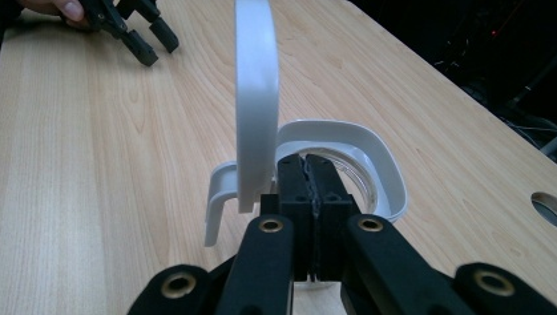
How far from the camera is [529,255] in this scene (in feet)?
0.879

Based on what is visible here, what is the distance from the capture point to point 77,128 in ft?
0.921

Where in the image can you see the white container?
(343, 164)

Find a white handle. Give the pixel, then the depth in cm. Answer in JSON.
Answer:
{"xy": [218, 198], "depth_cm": 15.4}

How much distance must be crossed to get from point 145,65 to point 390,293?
388 millimetres

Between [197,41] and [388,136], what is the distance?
29.7 cm

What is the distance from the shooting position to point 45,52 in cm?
34.4

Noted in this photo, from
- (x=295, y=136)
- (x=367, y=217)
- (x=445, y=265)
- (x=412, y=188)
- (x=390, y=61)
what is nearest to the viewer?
(x=367, y=217)

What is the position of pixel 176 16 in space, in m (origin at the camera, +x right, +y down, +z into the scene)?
(-0.163, -0.224, 0.457)

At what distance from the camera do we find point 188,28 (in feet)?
1.440

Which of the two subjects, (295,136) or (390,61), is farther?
(390,61)

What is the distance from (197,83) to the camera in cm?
35.7

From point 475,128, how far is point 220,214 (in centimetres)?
38.0

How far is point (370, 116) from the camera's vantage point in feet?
1.213

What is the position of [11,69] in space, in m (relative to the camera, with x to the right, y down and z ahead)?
(-0.294, -0.097, 0.316)

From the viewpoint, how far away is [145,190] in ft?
0.814

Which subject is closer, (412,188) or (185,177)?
(185,177)

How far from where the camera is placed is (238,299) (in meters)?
0.050

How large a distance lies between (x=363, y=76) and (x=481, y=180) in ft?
0.685
